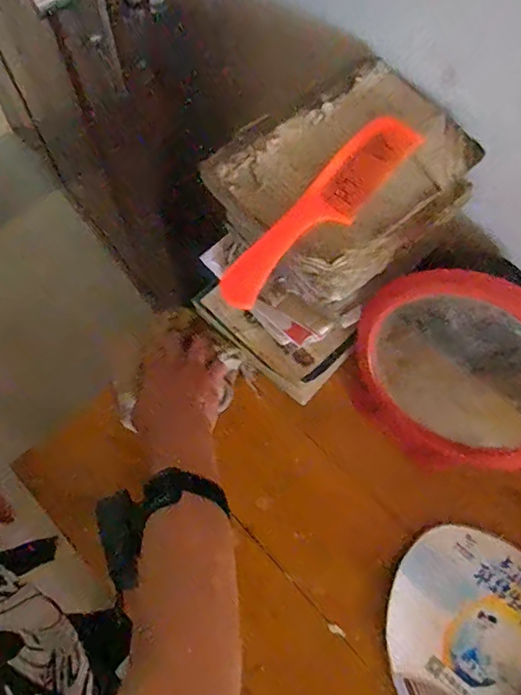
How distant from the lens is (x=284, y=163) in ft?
1.331

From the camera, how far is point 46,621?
13.27 inches

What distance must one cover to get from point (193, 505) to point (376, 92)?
1.276 feet

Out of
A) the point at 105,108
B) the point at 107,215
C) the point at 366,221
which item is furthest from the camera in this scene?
the point at 107,215

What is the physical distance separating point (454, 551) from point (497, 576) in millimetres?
47

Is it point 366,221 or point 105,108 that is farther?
point 105,108

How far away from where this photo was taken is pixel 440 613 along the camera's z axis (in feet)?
1.552

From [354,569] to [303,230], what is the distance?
0.343m

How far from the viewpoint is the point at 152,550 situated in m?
0.339

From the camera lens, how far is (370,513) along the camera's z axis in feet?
1.659

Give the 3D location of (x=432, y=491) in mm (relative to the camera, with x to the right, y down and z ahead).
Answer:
(177, 148, 495)

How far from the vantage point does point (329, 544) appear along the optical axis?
1.655ft

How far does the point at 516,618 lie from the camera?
0.476m

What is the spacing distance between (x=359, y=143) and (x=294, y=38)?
0.208 metres

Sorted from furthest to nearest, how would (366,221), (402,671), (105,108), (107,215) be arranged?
(107,215) > (105,108) > (402,671) > (366,221)

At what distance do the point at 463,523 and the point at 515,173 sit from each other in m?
0.590

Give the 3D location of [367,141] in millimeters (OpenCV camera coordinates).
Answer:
(90, -172, 407)

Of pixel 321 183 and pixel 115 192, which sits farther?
pixel 115 192

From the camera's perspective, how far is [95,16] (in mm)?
455

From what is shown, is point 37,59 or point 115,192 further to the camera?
point 115,192

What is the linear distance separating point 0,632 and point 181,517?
12.9cm

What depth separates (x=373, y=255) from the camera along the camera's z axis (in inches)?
16.61

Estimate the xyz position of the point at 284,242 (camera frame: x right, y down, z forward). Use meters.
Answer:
(0.018, -0.082, 0.374)
